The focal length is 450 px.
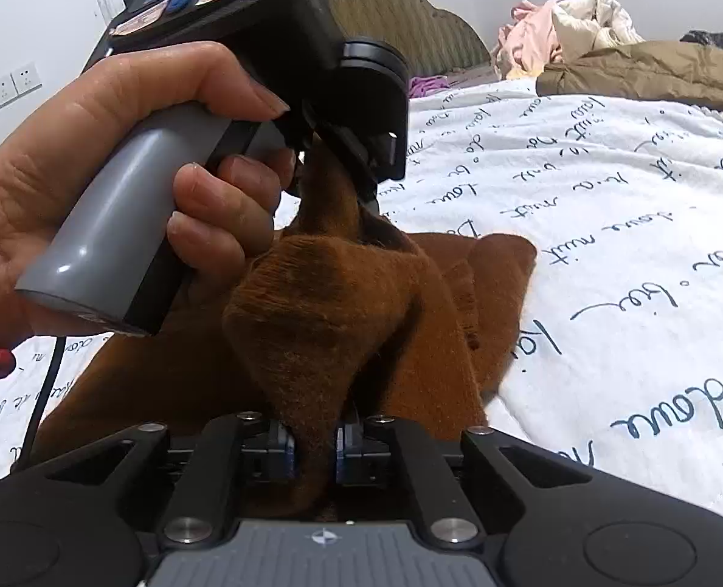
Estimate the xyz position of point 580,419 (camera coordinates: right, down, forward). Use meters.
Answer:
(0.081, 0.046, 0.149)

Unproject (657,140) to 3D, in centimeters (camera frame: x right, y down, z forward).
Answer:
(25.5, -12.8, 31.1)

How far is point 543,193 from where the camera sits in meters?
0.32

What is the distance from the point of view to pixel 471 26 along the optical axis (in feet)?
6.90

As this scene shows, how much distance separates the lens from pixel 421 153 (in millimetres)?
511

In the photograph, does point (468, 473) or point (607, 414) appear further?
point (607, 414)

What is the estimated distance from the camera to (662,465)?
117 mm

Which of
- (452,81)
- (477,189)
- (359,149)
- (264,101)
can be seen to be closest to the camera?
(264,101)

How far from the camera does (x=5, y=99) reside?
0.98 metres

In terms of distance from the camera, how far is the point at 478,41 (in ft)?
6.99

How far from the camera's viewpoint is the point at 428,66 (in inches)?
75.73

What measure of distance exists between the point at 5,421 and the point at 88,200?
0.883 feet

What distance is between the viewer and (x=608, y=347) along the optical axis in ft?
0.56

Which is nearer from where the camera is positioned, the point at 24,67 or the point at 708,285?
the point at 708,285

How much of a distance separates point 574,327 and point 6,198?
22.2 centimetres

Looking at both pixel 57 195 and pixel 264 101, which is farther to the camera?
pixel 264 101

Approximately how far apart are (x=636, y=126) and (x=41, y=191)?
0.44 m

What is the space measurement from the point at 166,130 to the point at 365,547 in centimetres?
12.0

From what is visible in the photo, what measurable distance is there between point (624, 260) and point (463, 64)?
2220 millimetres

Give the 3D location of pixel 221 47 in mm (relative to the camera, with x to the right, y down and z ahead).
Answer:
(-42, -76, 120)

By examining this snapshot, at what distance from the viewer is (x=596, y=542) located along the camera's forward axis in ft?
0.17

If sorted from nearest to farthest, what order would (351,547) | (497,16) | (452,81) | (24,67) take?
(351,547) → (24,67) → (452,81) → (497,16)

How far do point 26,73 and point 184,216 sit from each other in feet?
4.87
